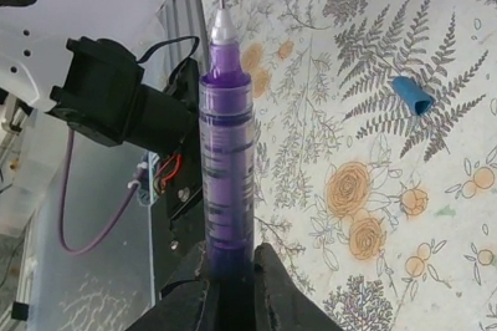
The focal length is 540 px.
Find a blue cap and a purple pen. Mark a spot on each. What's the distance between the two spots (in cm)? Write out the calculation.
Blue cap: at (413, 95), depth ~ 32.8 cm
Purple pen: at (226, 105), depth ~ 10.0 cm
Gap in the image plane ~ 11.5 cm
Depth gap = 32.8 - 10.0 = 22.8 cm
Straight-line distance = sqrt(gap in the image plane**2 + depth gap**2) = sqrt(11.5**2 + 22.8**2) = 25.5 cm
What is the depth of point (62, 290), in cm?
75.2
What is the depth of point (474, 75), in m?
0.31
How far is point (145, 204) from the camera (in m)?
0.61
